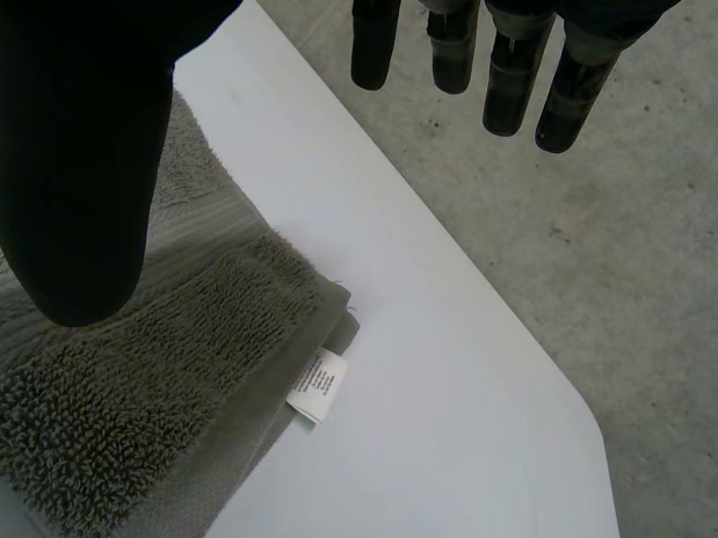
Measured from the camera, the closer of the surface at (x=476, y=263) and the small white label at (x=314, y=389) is the small white label at (x=314, y=389).
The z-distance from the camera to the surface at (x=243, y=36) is 52.0 centimeters.
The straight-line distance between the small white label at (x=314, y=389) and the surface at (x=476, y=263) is 42.7 centimeters.
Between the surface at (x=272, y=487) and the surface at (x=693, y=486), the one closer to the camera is the surface at (x=272, y=487).
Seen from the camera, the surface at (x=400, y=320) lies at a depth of 36.1 centimeters.
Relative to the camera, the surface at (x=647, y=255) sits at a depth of 53.8 centimeters.
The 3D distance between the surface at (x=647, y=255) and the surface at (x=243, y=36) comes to 53.8 centimeters.
